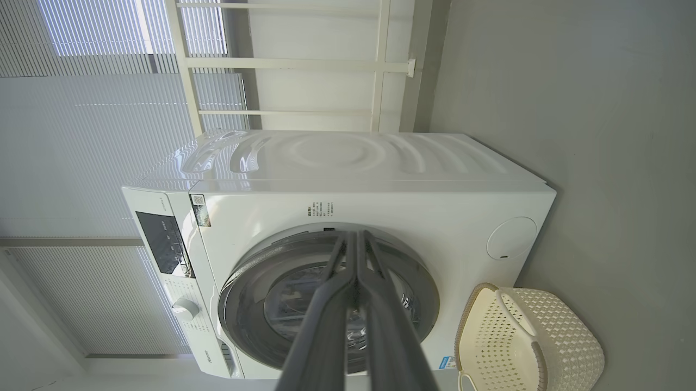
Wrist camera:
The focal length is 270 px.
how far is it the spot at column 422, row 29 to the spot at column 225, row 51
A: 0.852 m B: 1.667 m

A: 0.852 m

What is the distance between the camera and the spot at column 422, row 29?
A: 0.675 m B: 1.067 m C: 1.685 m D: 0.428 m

B: 1.067 m

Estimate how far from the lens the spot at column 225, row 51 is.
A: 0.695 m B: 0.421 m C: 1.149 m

C: 1.149 m

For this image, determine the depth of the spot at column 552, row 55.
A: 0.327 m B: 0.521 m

B: 0.521 m

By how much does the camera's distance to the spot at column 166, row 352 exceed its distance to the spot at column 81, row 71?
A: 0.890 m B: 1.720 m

A: 0.890 m

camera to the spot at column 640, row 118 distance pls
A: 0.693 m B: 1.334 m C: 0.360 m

C: 0.360 m

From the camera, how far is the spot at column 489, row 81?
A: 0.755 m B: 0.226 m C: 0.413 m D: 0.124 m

A: 0.755 m

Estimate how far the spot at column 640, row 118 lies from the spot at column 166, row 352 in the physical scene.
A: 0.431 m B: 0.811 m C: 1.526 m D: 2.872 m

D: 2.872 m

